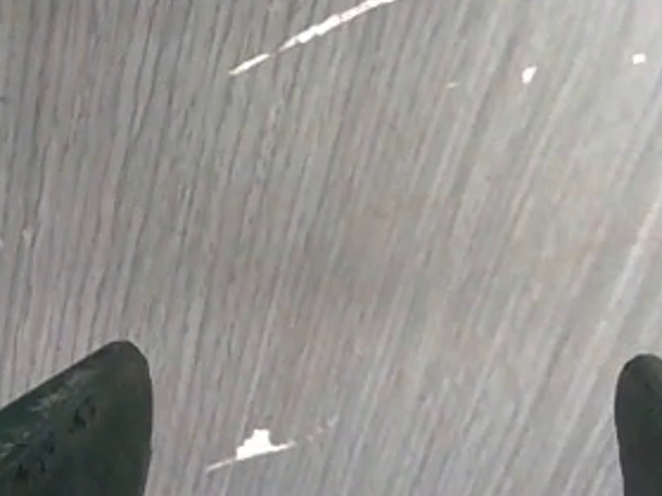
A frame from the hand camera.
The camera depth at the point at (x=449, y=264) is 23.4 cm.
The nearer to the camera, of the point at (x=302, y=373) and the point at (x=546, y=84), is the point at (x=546, y=84).
The point at (x=236, y=167) appears at a camera distance of 22.2 cm.
